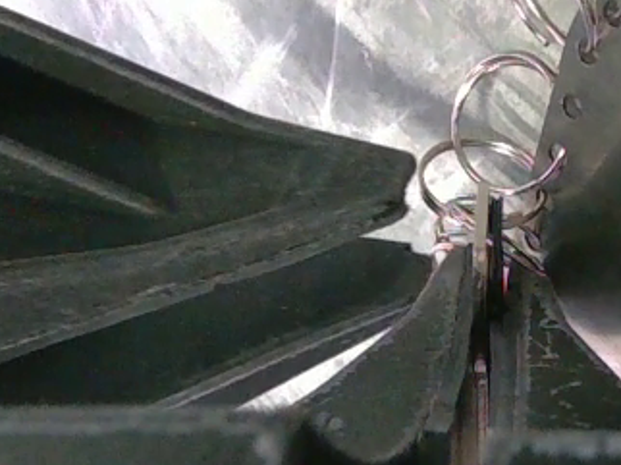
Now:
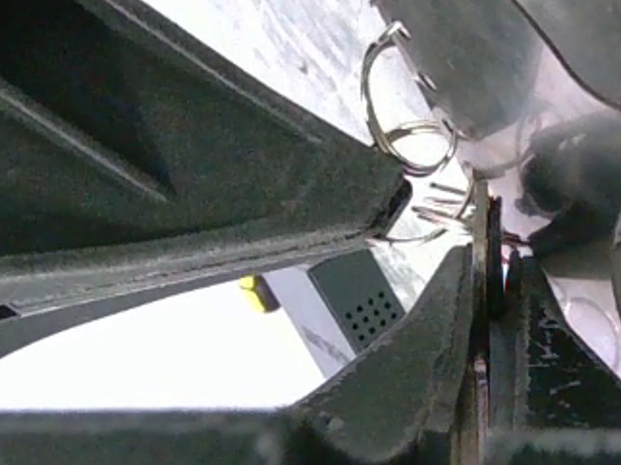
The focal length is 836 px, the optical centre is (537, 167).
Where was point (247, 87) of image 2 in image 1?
moved
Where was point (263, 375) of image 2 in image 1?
out of view
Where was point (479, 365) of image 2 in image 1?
on the gripper
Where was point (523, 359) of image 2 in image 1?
on the gripper
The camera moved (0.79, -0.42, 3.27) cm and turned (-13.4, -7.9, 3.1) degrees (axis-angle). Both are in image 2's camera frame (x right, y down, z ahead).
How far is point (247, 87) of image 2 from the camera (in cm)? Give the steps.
Same point in image 1: it moved, so can't triangulate
Depth ≈ 13.9 cm
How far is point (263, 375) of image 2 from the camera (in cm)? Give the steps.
Same point in image 1: out of view, so can't triangulate
Depth ≈ 69.1 cm
